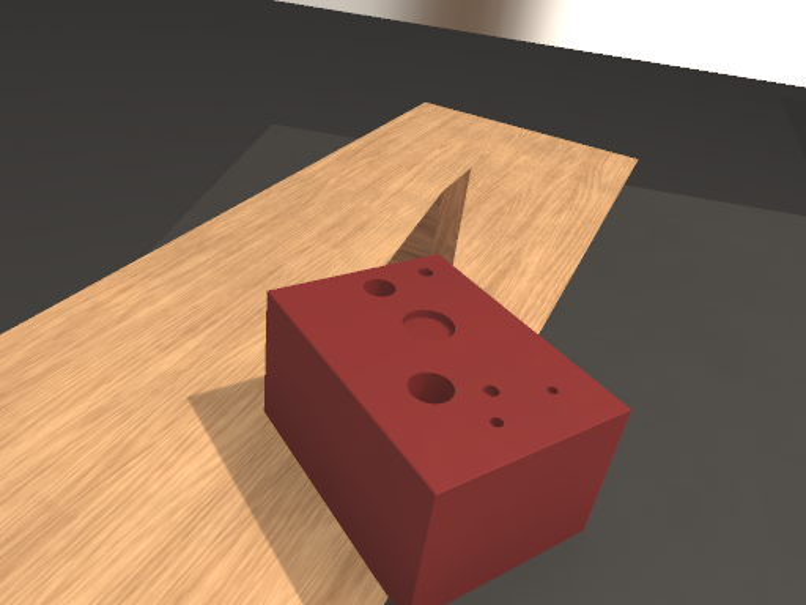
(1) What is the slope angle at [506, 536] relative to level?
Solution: ~90 degrees
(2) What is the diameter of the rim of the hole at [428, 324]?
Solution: ~2.3 centimetres
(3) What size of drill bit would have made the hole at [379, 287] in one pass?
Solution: ~1.5 centimetres
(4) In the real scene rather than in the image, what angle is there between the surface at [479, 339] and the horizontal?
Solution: ~0 degrees
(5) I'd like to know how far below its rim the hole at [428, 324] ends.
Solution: ~0.4 centimetres
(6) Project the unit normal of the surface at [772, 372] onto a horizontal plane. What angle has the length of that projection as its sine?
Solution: ~0 degrees
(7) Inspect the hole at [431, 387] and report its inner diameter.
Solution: ~1.8 centimetres
